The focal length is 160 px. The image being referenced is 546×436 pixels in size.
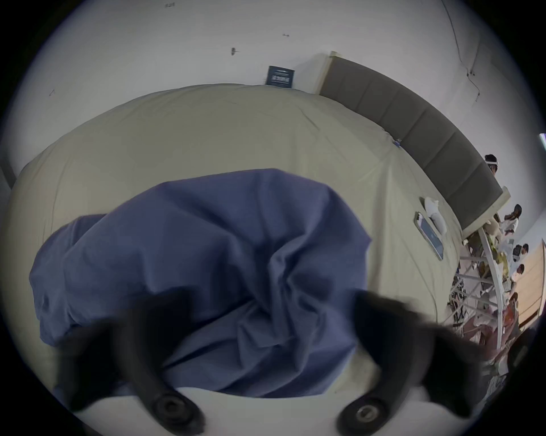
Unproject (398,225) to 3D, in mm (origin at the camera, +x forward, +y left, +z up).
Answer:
(245, -236, -13)

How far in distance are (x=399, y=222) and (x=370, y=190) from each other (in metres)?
0.087

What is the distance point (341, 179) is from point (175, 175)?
0.851 ft

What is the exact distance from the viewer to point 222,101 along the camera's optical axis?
358 millimetres

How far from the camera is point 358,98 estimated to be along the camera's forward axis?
1.991ft

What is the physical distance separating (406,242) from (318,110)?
0.508 m

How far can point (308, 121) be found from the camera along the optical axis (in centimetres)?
38.3

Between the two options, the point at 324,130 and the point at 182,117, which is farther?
the point at 324,130

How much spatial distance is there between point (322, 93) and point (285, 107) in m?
0.628

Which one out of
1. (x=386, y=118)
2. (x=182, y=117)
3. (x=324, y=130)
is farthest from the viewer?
(x=386, y=118)

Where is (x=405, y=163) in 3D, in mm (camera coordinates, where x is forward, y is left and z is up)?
(441, -486, 203)

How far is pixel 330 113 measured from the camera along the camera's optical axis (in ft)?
1.639

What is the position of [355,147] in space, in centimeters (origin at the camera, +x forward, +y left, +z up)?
(36.7, -21.7, 19.1)

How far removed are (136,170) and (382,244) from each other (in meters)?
0.371

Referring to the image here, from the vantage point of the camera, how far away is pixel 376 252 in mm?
192

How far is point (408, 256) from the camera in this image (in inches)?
8.26

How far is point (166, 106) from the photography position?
297 mm

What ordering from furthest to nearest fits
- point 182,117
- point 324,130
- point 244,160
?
point 324,130 > point 182,117 > point 244,160

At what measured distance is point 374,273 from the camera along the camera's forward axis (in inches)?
6.77

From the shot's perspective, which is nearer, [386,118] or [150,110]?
[150,110]

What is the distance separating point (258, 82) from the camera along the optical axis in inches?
26.96

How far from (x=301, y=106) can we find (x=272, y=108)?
148 millimetres

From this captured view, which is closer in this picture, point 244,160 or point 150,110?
point 244,160
